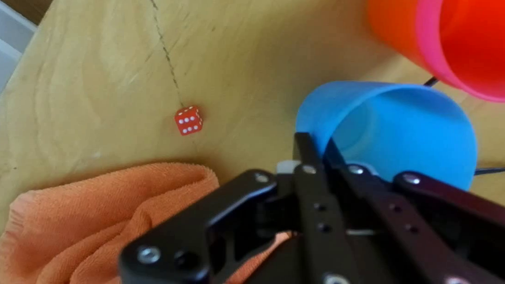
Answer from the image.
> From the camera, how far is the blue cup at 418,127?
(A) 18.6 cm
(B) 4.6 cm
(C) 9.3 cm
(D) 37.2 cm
(A)
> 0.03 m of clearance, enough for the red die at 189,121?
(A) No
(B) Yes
(B)
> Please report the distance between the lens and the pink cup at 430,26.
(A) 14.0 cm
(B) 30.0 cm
(A)
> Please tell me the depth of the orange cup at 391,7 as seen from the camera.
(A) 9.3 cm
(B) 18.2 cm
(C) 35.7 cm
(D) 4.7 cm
(B)
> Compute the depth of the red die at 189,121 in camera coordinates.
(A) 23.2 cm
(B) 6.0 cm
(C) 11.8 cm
(A)
